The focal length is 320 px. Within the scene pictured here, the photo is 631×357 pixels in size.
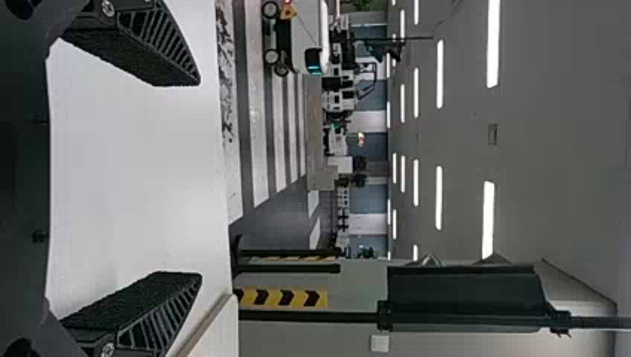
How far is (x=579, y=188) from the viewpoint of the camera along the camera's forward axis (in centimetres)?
241.7

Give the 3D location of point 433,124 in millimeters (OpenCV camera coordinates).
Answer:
(2416, -1130, 6888)

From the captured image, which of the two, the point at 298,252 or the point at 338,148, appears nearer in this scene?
the point at 298,252

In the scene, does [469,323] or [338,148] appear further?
[338,148]

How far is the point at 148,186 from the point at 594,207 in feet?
9.37

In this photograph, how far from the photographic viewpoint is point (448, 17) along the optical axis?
18.470 ft

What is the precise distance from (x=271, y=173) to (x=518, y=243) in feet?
9.19

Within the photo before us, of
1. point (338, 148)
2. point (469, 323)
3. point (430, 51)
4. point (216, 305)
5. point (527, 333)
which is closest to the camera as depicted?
point (216, 305)

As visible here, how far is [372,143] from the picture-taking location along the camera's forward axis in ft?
35.88

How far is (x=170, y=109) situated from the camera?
18.43 inches

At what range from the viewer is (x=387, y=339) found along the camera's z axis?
7.491ft

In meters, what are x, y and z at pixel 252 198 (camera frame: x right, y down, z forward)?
(-0.667, 0.210, 3.163)

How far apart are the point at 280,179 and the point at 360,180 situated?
21.852ft

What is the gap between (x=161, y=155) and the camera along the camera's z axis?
0.45 metres

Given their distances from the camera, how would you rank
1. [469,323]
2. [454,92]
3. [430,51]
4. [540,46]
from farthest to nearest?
[430,51]
[454,92]
[540,46]
[469,323]

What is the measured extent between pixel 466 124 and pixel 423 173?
3.15 meters

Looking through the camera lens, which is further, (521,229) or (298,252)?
(521,229)

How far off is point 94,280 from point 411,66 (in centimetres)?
939.5

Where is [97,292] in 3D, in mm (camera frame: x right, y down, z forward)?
(-230, 119, 330)

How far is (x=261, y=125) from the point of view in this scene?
3506 millimetres

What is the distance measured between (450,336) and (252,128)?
2.44 m

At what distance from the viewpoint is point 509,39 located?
3461 millimetres

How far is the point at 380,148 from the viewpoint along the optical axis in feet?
35.66
